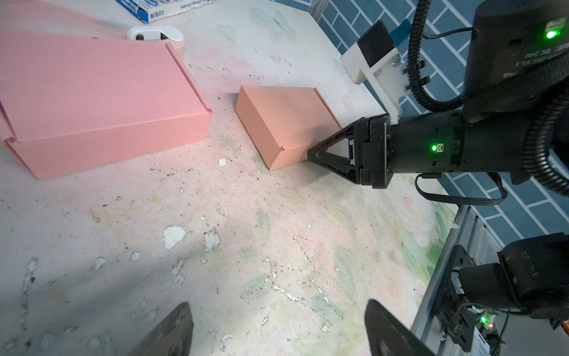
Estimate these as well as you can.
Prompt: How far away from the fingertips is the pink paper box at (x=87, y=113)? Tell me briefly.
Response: Looks like 20.2 cm.

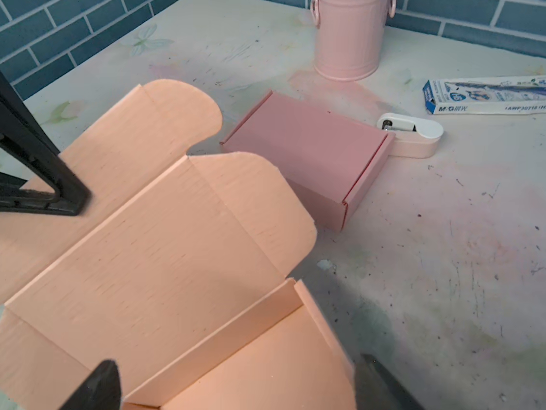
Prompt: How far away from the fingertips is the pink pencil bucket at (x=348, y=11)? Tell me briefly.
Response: Looks like 42.0 cm.

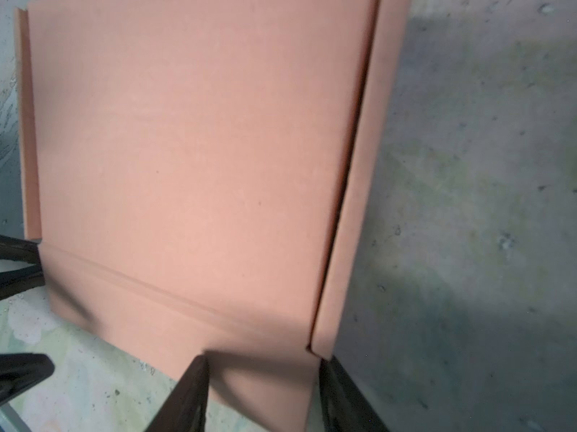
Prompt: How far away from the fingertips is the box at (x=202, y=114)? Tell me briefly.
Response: Looks like 8.8 cm.

